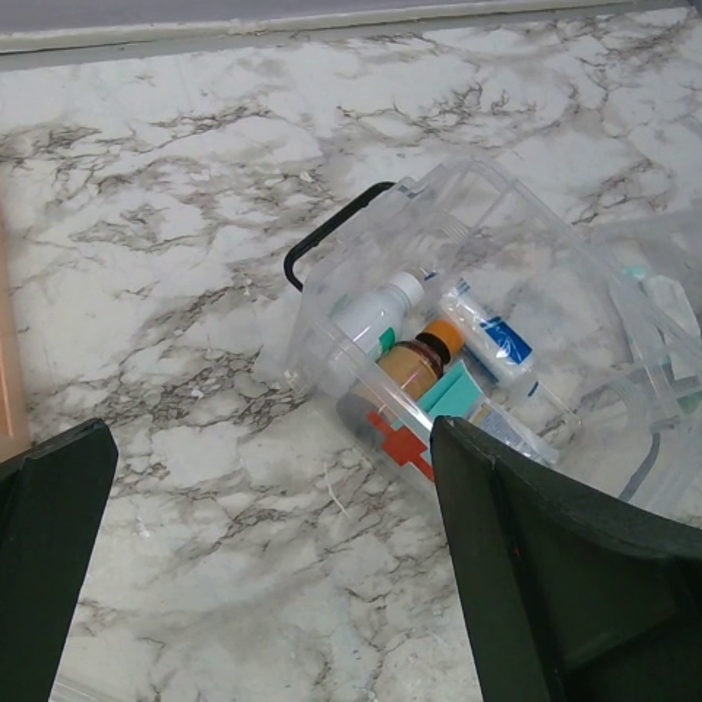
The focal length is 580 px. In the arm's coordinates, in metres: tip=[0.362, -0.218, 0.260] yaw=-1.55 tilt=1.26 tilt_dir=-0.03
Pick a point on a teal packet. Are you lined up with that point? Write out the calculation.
Teal packet: pixel (458, 397)
Where the gripper would land if it went straight down: (229, 526)
Offset right in the image ≈ 0.148 m
Offset up in the image ≈ 0.080 m
Image right, in the arm's axes = (cos(yaw), sin(yaw)) = (cos(-1.55), sin(-1.55)) = (0.021, -1.000)
Image up, in the arm's axes = (-sin(yaw), cos(yaw)) = (1.000, 0.021)
Move = offset right × image right + offset up × image up = 0.148 × (0.021, -1.000) + 0.080 × (1.000, 0.021) = (0.083, -0.146) m
Target = tip + move = (0.362, -0.218) + (0.083, -0.146) = (0.445, -0.364) m
Distance to move = √(0.083² + (-0.146)²) = 0.168 m
Lined up (within 0.02 m)? 0.168 ≥ 0.02, so no
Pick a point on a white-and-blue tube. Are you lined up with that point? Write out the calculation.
White-and-blue tube: pixel (487, 329)
Where the gripper would land if it went straight down: (229, 526)
Offset right in the image ≈ 0.179 m
Offset up in the image ≈ 0.133 m
Image right, in the arm's axes = (cos(yaw), sin(yaw)) = (cos(-1.55), sin(-1.55)) = (0.021, -1.000)
Image up, in the arm's axes = (-sin(yaw), cos(yaw)) = (1.000, 0.021)
Move = offset right × image right + offset up × image up = 0.179 × (0.021, -1.000) + 0.133 × (1.000, 0.021) = (0.137, -0.176) m
Target = tip + move = (0.362, -0.218) + (0.137, -0.176) = (0.499, -0.394) m
Distance to move = √(0.137² + (-0.176)²) = 0.223 m
Lined up (within 0.02 m)? 0.223 ≥ 0.02, so no
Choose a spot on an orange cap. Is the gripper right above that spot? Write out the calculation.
Orange cap: pixel (448, 337)
Where the gripper would land if it went straight down: (229, 526)
Offset right in the image ≈ 0.147 m
Offset up in the image ≈ 0.125 m
Image right, in the arm's axes = (cos(yaw), sin(yaw)) = (cos(-1.55), sin(-1.55)) = (0.021, -1.000)
Image up, in the arm's axes = (-sin(yaw), cos(yaw)) = (1.000, 0.021)
Move = offset right × image right + offset up × image up = 0.147 × (0.021, -1.000) + 0.125 × (1.000, 0.021) = (0.128, -0.144) m
Target = tip + move = (0.362, -0.218) + (0.128, -0.144) = (0.490, -0.362) m
Distance to move = √(0.128² + (-0.144)²) = 0.193 m
Lined up (within 0.02 m)? 0.193 ≥ 0.02, so no
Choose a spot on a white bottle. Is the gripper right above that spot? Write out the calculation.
White bottle: pixel (367, 310)
Where the gripper would land if it went straight down: (229, 526)
Offset right in the image ≈ 0.087 m
Offset up in the image ≈ 0.137 m
Image right, in the arm's axes = (cos(yaw), sin(yaw)) = (cos(-1.55), sin(-1.55)) = (0.021, -1.000)
Image up, in the arm's axes = (-sin(yaw), cos(yaw)) = (1.000, 0.021)
Move = offset right × image right + offset up × image up = 0.087 × (0.021, -1.000) + 0.137 × (1.000, 0.021) = (0.139, -0.084) m
Target = tip + move = (0.362, -0.218) + (0.139, -0.084) = (0.501, -0.302) m
Distance to move = √(0.139² + (-0.084)²) = 0.162 m
Lined up (within 0.02 m)? 0.162 ≥ 0.02, so no
